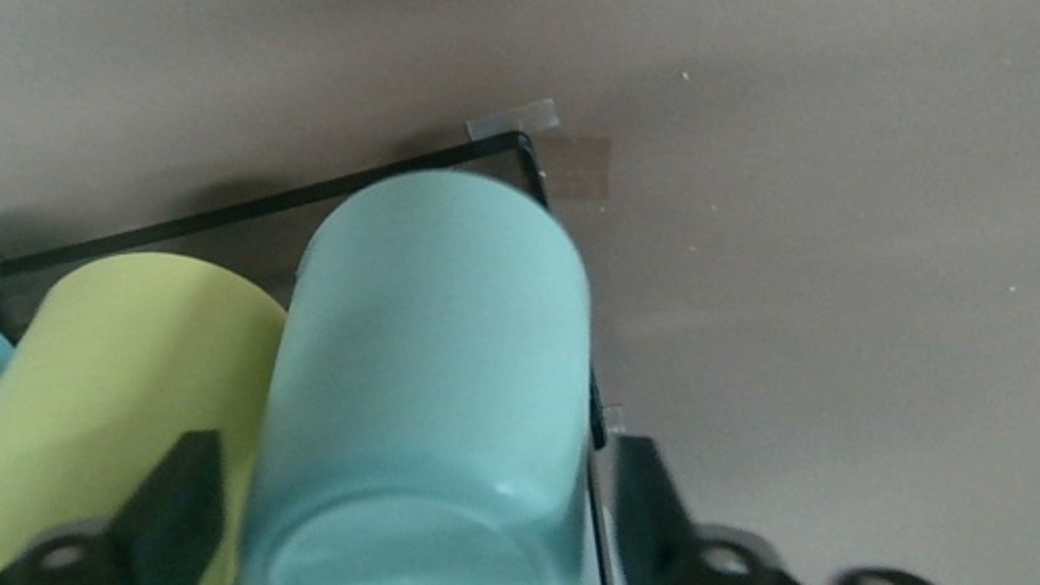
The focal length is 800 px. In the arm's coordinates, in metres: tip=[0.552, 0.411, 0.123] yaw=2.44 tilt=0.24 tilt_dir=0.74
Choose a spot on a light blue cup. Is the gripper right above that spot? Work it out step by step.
Light blue cup: at (415, 526)
Spot straight below the gripper: (424, 464)
Error right in the image: about 0.002 m
Error up in the image: about 0.018 m (as if seen from straight overhead; perspective puts the point's pixel below the landing spot)
Image right, in the arm's axes = (cos(yaw), sin(yaw)) = (cos(2.44), sin(2.44)) = (-0.764, 0.645)
Image up, in the arm's axes = (-sin(yaw), cos(yaw)) = (-0.645, -0.764)
Move = error right * image right + error up * image up = 0.002 * (-0.764, 0.645) + 0.018 * (-0.645, -0.764) = (-0.013, -0.012) m
Goal = tip + move = (0.552, 0.411) + (-0.013, -0.012) = (0.539, 0.399) m
Length of the move = sqrt((-0.013)^2 + (-0.012)^2) = 0.018 m
Lined up (within 0.02 m)? 0.018 < 0.02, so yes
